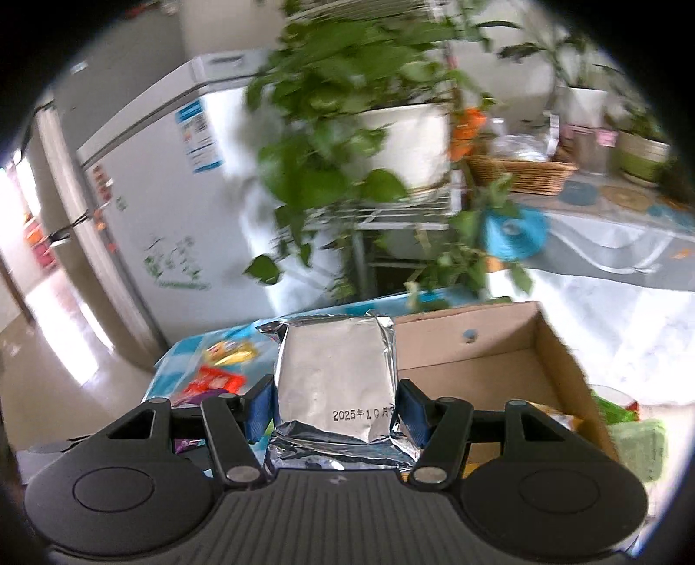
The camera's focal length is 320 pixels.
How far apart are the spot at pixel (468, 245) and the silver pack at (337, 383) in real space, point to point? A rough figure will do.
0.40 metres.

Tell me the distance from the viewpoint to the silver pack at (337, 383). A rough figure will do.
0.12 metres.

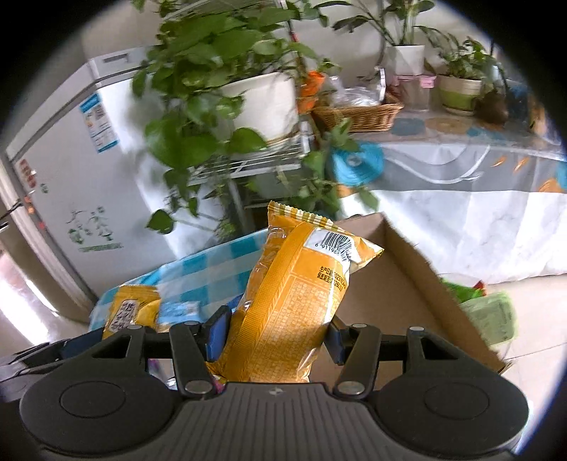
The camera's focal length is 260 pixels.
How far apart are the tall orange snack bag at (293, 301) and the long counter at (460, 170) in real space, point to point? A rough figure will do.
0.50 metres.

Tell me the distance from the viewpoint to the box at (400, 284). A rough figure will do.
0.34 metres.

